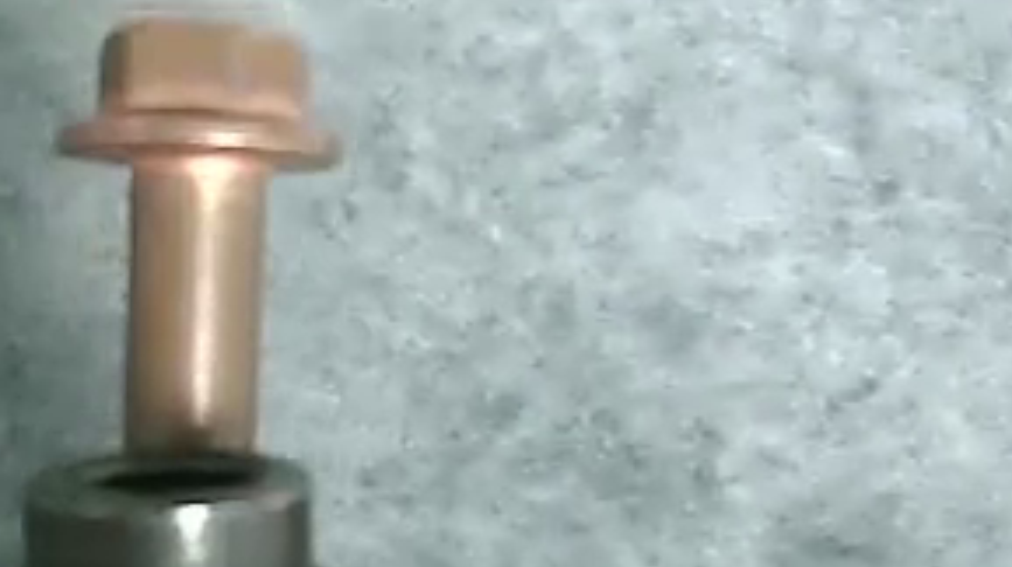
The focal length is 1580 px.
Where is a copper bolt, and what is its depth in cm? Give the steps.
Position in the image: (201, 99)
Edges: (197, 19), (197, 449)
Size in the image = 449 − 19 = 430 px
True size ≈ 3.2 cm
Depth = focal length × true size / size in the image = 1580 × 3.2 / 430 = 11.8 cm
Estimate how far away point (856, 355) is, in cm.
19.5
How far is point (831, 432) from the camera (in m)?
0.19
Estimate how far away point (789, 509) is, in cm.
18.5
